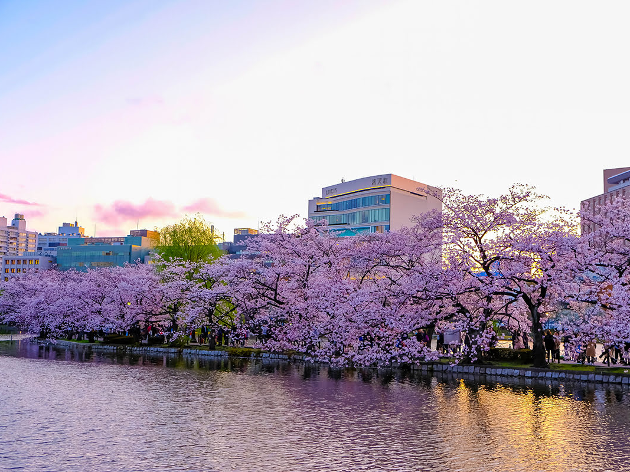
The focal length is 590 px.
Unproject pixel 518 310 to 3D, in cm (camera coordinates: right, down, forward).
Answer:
(1480, 540, 4273)

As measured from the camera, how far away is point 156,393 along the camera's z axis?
2765 centimetres

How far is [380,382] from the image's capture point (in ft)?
108

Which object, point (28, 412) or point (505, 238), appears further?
point (505, 238)

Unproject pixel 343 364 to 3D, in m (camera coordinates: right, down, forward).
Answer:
(1.99, 9.06, 41.21)

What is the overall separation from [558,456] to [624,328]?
17.5 metres

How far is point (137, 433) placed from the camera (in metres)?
19.0

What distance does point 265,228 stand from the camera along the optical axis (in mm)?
48680

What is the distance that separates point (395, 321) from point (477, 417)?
16.4 metres

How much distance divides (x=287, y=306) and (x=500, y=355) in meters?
16.2

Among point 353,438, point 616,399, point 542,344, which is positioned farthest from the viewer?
point 542,344

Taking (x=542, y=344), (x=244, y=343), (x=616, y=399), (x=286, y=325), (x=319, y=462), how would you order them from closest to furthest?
(x=319, y=462) → (x=616, y=399) → (x=542, y=344) → (x=286, y=325) → (x=244, y=343)

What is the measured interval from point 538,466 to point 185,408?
13731 mm

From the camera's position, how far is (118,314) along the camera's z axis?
60.4 m

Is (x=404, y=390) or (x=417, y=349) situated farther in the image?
(x=417, y=349)

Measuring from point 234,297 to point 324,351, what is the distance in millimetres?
10688

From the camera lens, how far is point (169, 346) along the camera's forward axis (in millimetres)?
55576

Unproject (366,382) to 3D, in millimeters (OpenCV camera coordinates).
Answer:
(2905, 8173, 32827)

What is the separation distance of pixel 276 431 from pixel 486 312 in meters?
22.4

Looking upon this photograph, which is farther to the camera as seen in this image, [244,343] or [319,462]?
[244,343]

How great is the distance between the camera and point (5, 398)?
25.5 m

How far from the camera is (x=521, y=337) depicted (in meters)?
52.4

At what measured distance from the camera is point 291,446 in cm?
1741
